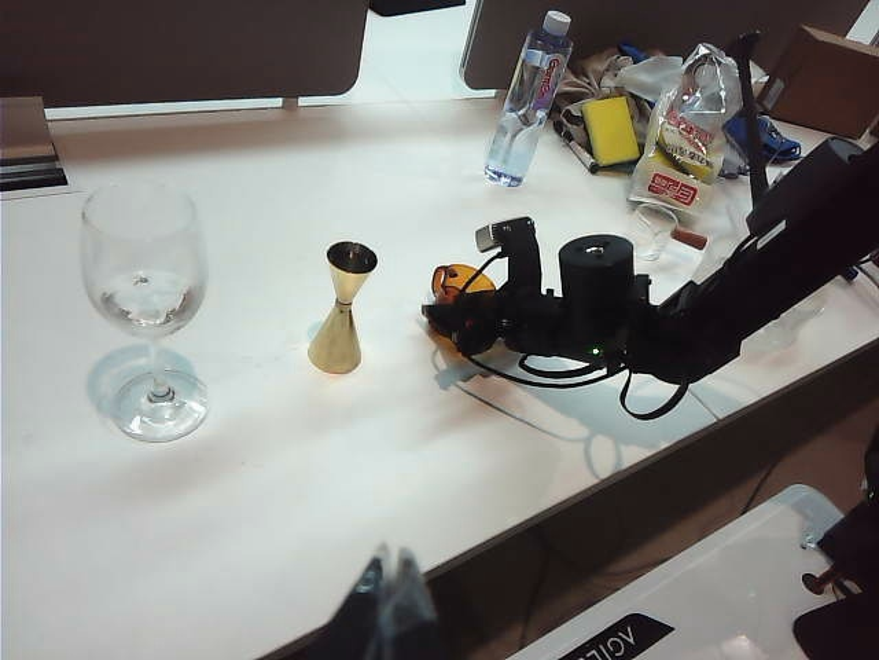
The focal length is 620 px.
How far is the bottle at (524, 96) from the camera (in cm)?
83.6
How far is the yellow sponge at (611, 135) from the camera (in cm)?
99.6
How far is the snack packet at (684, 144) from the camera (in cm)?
101.6
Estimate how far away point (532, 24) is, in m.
1.032
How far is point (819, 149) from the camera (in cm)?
85.1
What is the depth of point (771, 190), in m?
0.922
